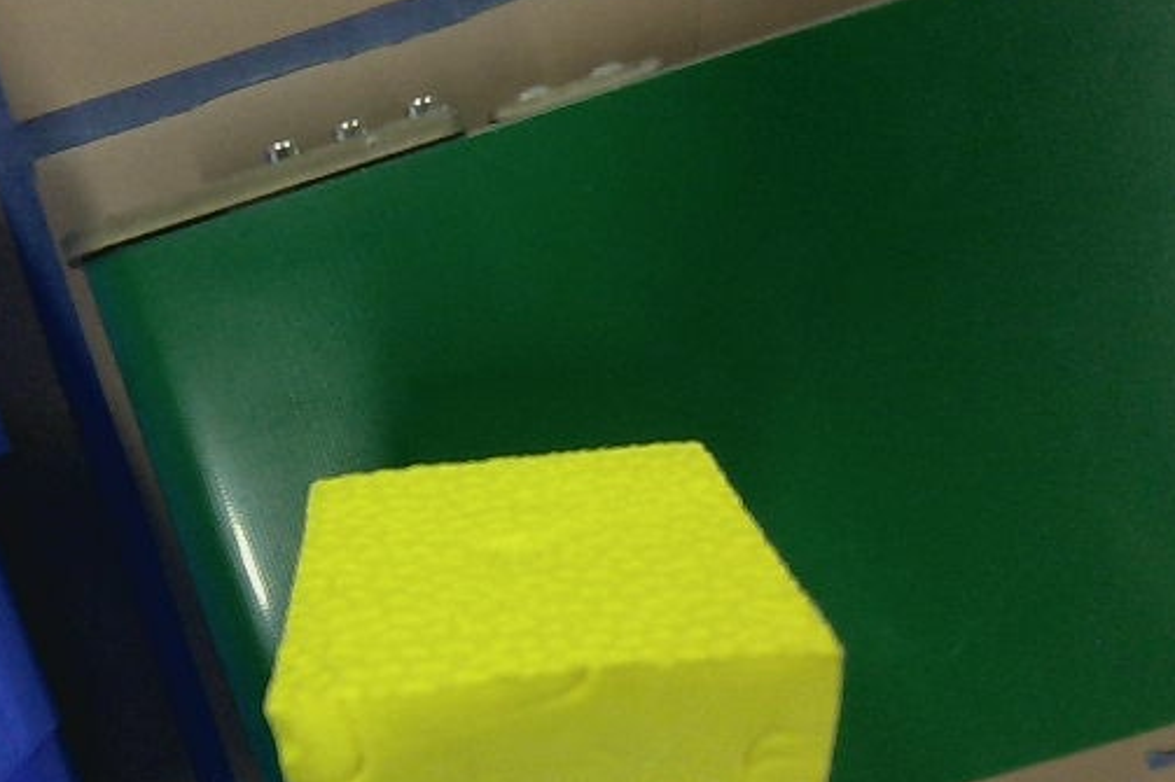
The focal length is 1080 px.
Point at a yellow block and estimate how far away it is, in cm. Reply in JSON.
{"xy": [559, 678], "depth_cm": 12.2}
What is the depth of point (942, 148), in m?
0.198
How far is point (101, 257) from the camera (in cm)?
20.5
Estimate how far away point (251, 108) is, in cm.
26.9
